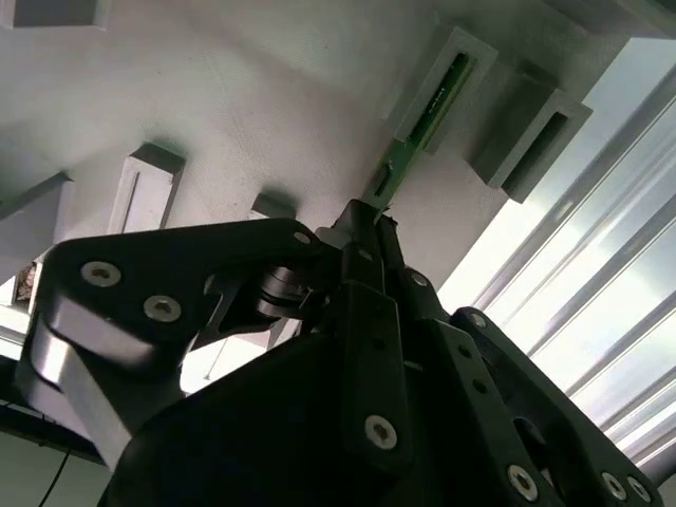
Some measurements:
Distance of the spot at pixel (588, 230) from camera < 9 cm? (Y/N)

N.

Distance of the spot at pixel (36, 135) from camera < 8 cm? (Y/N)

N.

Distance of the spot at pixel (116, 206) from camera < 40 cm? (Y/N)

Y.

